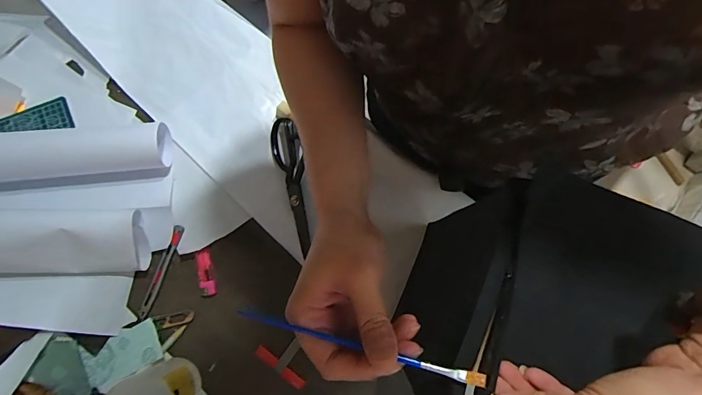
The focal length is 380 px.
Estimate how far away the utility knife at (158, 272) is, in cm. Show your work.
Opposite edges: (181, 226), (141, 320)
Physical size across the view ≈ 15.5 cm
Size in pixels = √((181 − 141)² + (320 − 226)²) = 102 px
Depth = focal length × physical size ÷ size in pixels = 380 × 15.5 ÷ 102 = 57.7 cm
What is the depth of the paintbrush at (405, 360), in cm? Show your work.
Opposite edges: (239, 313), (486, 382)
Physical size across the view ≈ 16.5 cm
Size in pixels = √((486 − 239)² + (382 − 313)²) = 256 px
Depth = focal length × physical size ÷ size in pixels = 380 × 16.5 ÷ 256 = 24.5 cm
